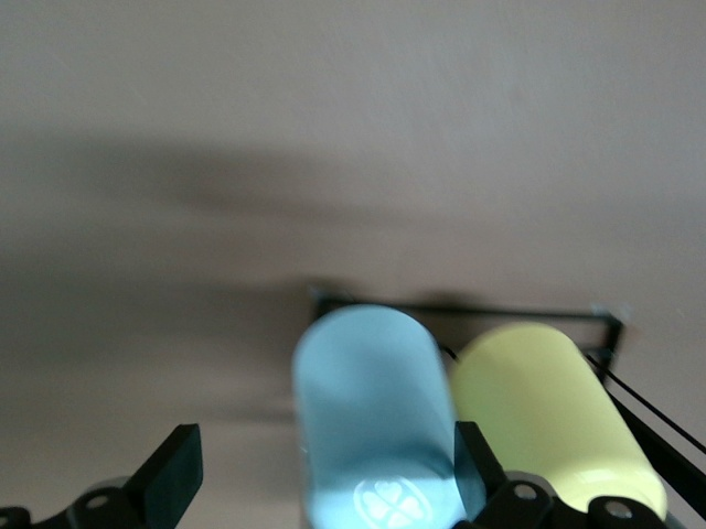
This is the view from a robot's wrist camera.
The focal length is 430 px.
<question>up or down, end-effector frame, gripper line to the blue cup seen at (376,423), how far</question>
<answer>up by 0.4 centimetres</answer>
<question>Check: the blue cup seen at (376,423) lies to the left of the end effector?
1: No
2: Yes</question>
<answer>1</answer>
